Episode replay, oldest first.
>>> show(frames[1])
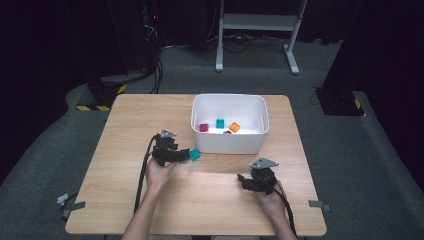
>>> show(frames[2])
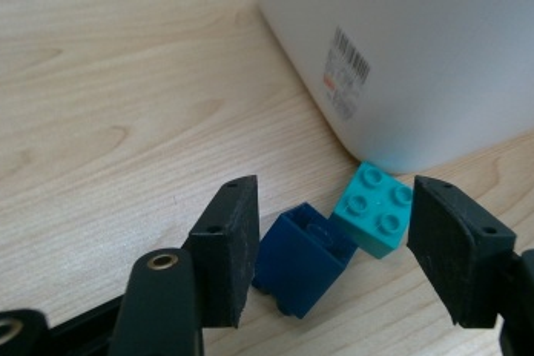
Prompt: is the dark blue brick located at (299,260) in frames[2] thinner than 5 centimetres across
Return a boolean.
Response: true

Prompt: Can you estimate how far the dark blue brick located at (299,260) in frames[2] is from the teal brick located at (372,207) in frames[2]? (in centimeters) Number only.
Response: 4.3

